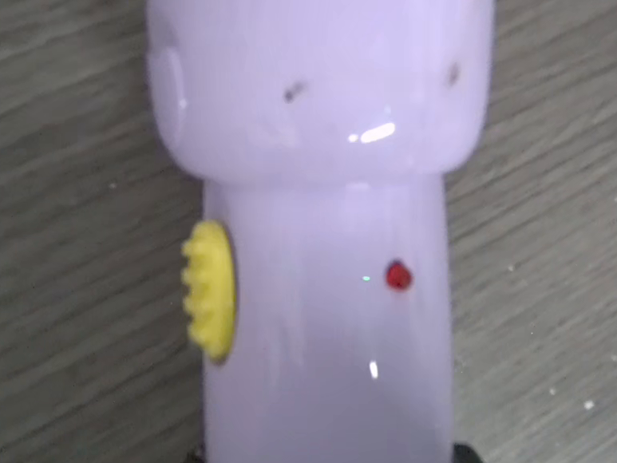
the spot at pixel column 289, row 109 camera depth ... 6 cm
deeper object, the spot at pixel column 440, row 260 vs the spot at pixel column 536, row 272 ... The spot at pixel column 536, row 272
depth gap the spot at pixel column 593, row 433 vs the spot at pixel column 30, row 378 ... 3 cm
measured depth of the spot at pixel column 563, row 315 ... 12 cm
